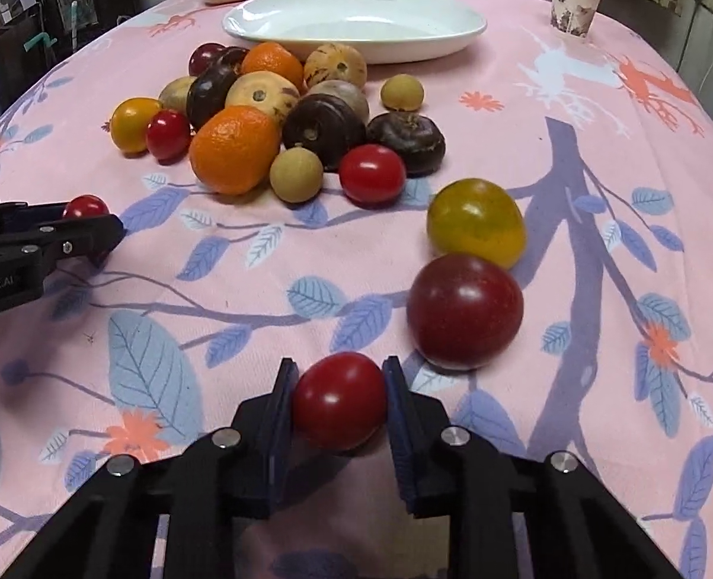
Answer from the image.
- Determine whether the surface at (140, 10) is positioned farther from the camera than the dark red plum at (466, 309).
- yes
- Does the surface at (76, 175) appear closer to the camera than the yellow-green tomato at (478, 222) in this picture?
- no
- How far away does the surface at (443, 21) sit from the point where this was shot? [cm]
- about 31cm
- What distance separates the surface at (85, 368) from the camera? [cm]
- about 12cm
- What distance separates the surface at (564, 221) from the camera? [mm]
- about 170mm
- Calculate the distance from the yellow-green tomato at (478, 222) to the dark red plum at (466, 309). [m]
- about 0.04m
